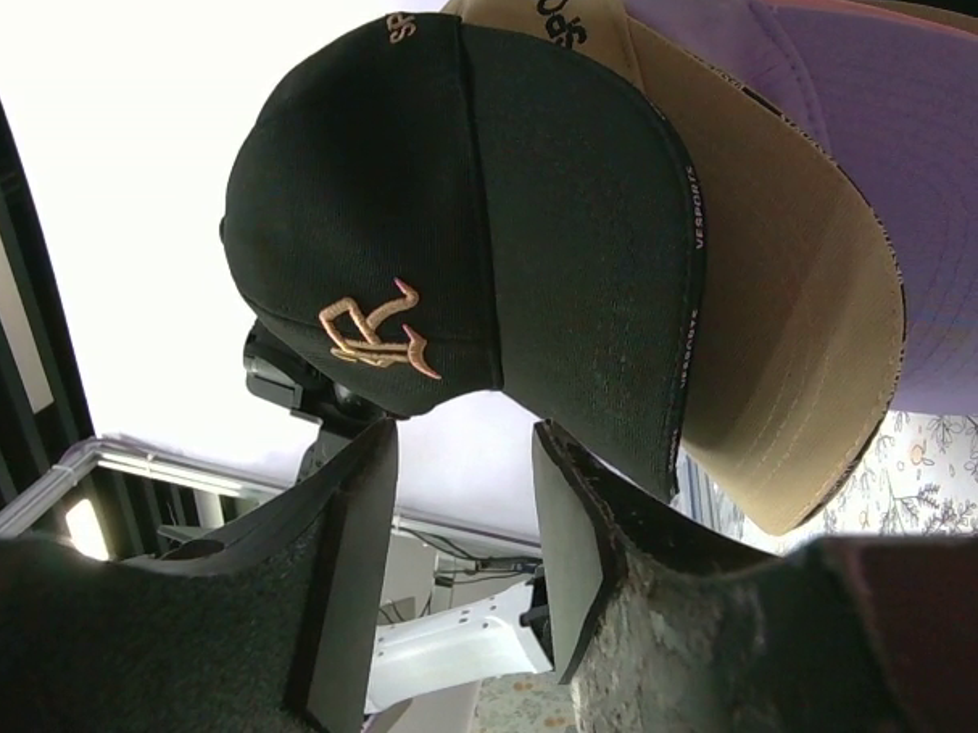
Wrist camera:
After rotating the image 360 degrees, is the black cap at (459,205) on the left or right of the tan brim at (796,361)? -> left
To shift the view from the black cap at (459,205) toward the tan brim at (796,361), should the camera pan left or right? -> right
